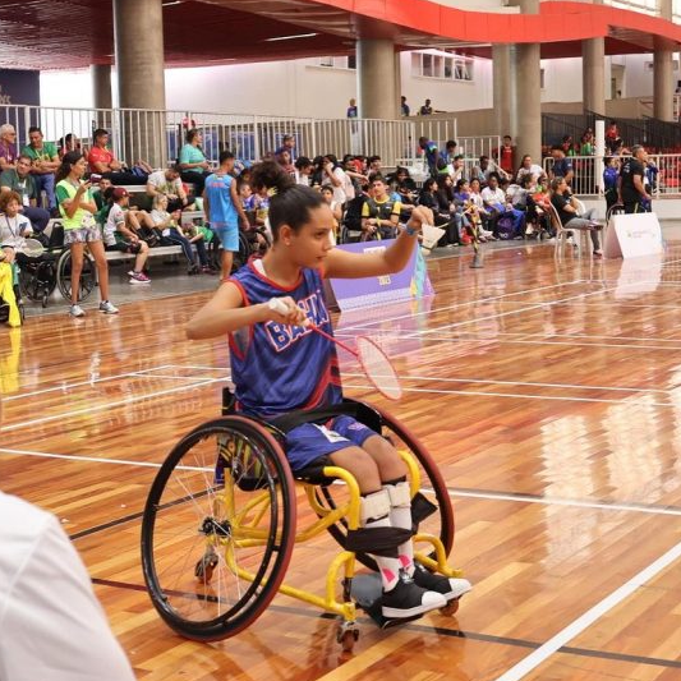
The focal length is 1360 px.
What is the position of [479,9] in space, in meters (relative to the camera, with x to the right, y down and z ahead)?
(3.35, -7.97, 32.83)

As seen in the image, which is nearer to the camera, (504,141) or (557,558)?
(557,558)

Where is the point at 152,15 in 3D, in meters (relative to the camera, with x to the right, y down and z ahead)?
(-2.75, -4.76, 19.88)

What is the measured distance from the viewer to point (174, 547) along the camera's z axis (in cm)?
496

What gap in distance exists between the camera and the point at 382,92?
26.5 m

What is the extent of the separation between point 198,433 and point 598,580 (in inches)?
58.9

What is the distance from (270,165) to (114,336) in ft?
21.7

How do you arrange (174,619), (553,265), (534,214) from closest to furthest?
(174,619)
(553,265)
(534,214)

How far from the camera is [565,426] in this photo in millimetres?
7364

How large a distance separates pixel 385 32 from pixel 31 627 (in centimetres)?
2560

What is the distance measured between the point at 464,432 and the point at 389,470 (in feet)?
10.3

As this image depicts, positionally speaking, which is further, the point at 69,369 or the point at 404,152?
the point at 404,152

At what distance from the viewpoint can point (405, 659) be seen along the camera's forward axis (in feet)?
12.9

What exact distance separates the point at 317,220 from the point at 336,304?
9.28 m

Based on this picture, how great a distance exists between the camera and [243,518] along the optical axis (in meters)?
4.31

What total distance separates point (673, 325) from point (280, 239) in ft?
26.2

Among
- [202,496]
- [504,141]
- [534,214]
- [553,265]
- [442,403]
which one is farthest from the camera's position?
[504,141]

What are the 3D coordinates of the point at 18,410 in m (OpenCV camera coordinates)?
(-1.98, 0.43, 8.29)

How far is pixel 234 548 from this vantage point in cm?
436

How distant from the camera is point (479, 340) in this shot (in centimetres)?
1111

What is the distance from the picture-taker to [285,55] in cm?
3300

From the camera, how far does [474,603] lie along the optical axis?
14.5 ft

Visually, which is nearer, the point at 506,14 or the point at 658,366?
the point at 658,366
